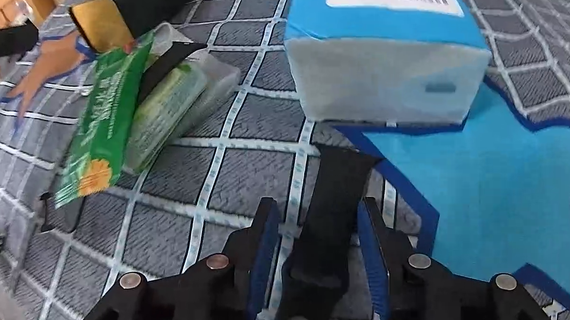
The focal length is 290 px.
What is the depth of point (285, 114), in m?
0.157
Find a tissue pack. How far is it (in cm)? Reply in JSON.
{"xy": [382, 23], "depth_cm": 11.1}
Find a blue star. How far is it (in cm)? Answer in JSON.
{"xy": [501, 189], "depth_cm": 12.0}
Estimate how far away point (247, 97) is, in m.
0.167
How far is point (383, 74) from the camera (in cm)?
12.2
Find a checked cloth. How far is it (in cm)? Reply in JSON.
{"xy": [168, 189], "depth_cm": 13.5}
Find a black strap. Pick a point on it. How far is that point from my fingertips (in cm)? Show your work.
Where the fingertips would meet: pixel (318, 212), depth ≈ 12.9 cm
Black strap: pixel (332, 217), depth ≈ 12.2 cm
Forward = object depth − fingertip depth = 12.2 − 12.9 = -0.7 cm
Right of the fingertips ≈ 0.6 cm
Down from the fingertips ≈ 0.0 cm
Distance = √(forward² + right² + down²) = √((-0.7)² + 0.6² + 0.0²) = 0.9 cm
